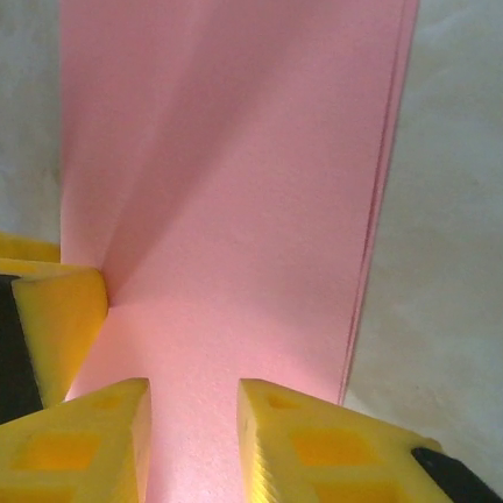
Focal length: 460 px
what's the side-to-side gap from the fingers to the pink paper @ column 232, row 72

Right by 0.3 inches.

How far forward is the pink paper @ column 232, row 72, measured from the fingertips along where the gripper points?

1.6 inches.

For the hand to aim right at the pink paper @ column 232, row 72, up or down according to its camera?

Up.

